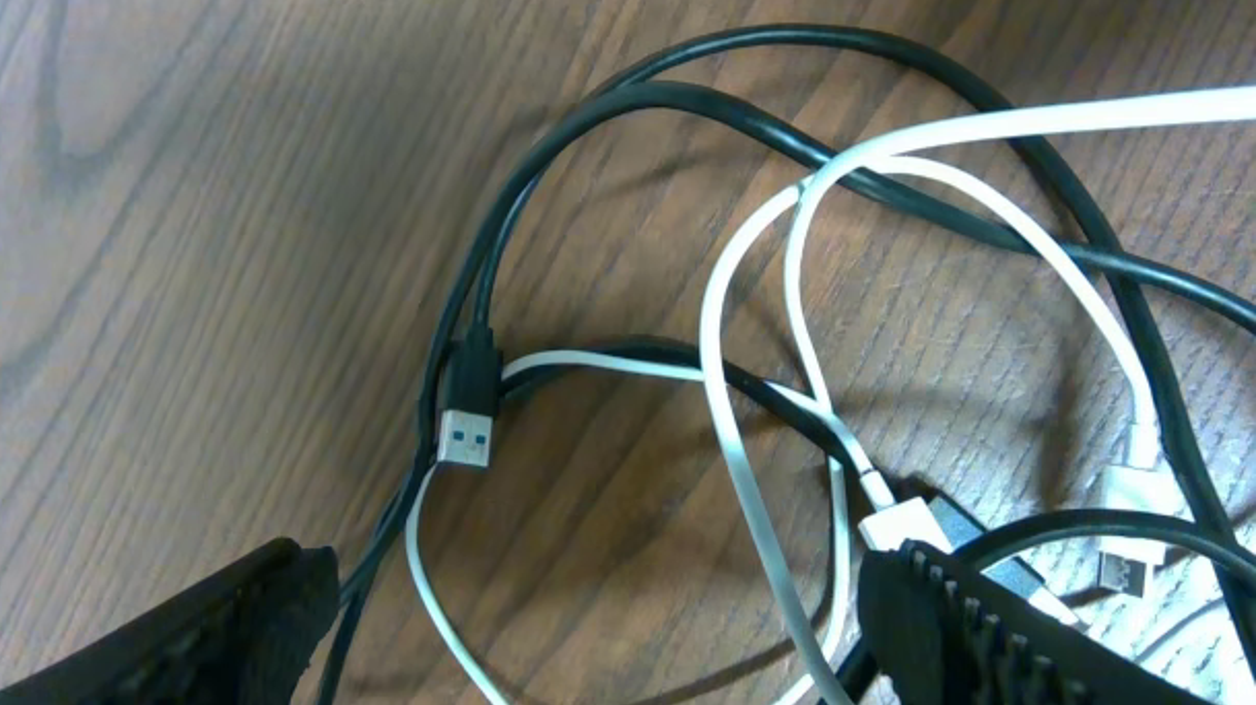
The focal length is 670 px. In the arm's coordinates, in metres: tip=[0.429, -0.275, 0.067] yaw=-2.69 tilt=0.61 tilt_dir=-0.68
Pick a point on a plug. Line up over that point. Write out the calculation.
Plug: at (475, 361)
Where the gripper would land: (678, 508)
Gap right in the image ≈ -0.047 m
Gap up in the image ≈ 0.035 m
Image right, in the arm's axes = (cos(yaw), sin(yaw)) = (cos(-2.69), sin(-2.69)) = (-0.900, -0.436)
Image up, in the arm's axes = (-sin(yaw), cos(yaw)) = (0.436, -0.900)
Move = gap right × image right + gap up × image up = -0.047 × (-0.900, -0.436) + 0.035 × (0.436, -0.900) = (0.058, -0.011) m
Target = tip + move = (0.429, -0.275) + (0.058, -0.011) = (0.487, -0.286) m
Distance to move = √(0.058² + (-0.011)²) = 0.059 m
Lined up to begin with (within 0.02 m)? 0.059 ≥ 0.02, so no
